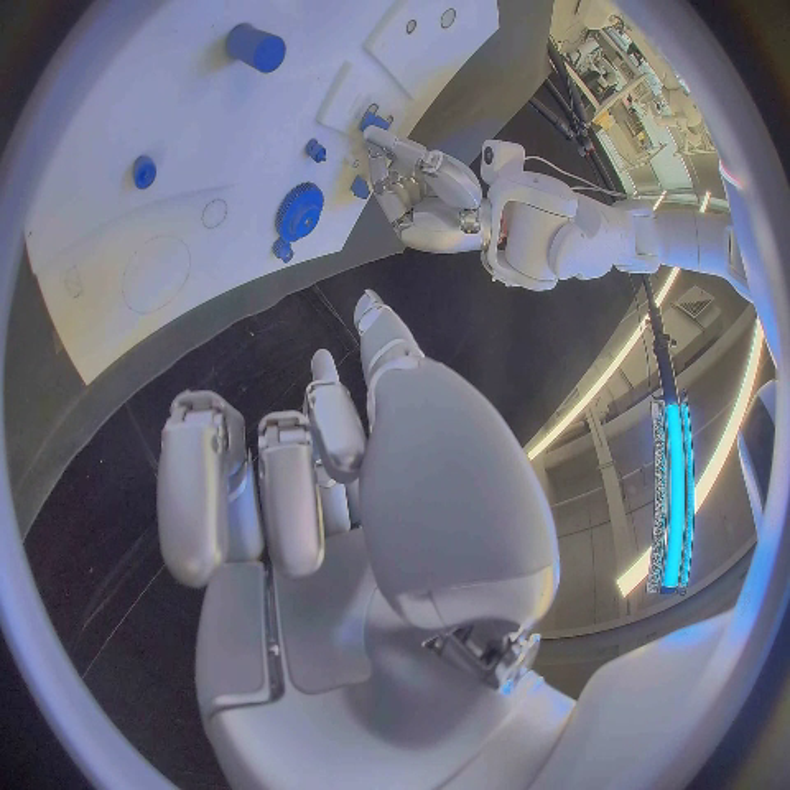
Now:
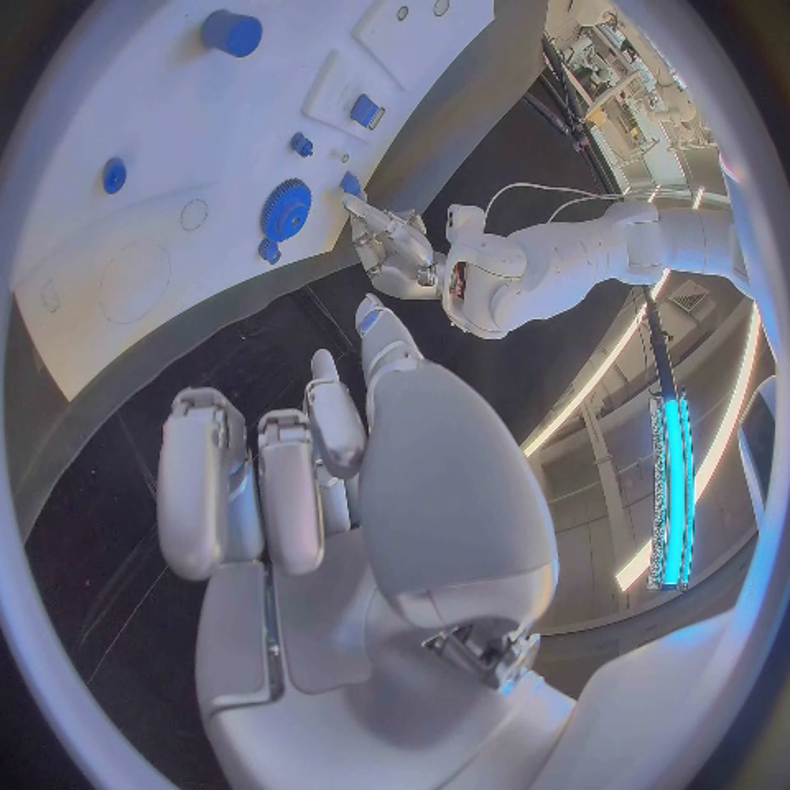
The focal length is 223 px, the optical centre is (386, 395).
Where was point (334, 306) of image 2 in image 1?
[340, 305]
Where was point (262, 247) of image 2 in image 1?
[276, 246]
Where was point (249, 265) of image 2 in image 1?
[263, 263]
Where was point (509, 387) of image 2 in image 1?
[513, 389]
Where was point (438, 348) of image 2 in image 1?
[441, 346]
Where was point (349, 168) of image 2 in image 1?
[359, 173]
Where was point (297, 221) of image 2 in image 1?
[309, 222]
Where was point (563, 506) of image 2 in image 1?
[566, 510]
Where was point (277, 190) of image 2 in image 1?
[292, 192]
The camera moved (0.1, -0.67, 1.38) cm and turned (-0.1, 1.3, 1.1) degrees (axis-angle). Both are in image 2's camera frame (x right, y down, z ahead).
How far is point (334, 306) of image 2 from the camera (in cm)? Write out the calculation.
Match in image 1: (340, 305)
Lens distortion: too large to triangulate
Depth by eye ≈ 97.0 cm
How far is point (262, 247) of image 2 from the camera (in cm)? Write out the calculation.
Match in image 1: (276, 246)
Lens distortion: too large to triangulate
Depth by eye ≈ 20.1 cm
